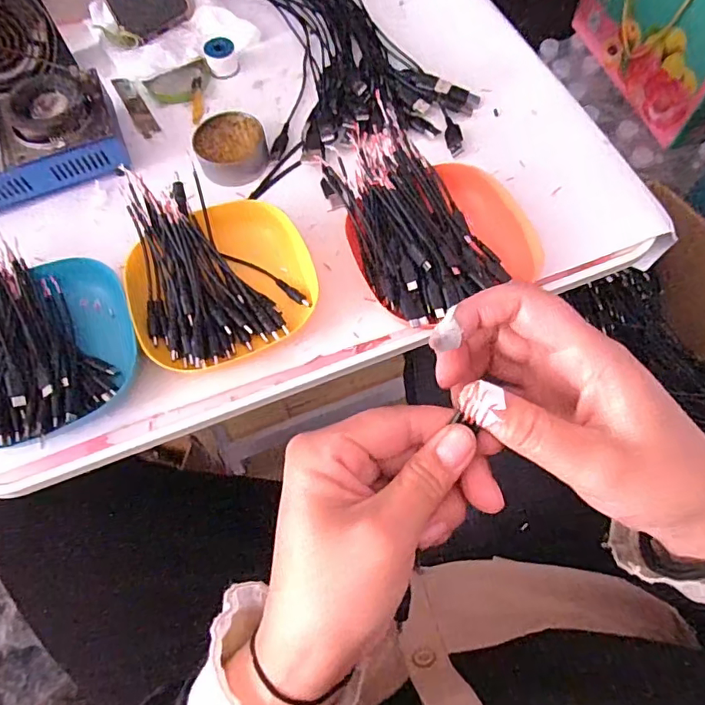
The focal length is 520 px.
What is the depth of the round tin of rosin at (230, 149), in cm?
47.2
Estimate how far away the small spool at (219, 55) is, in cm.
52.2
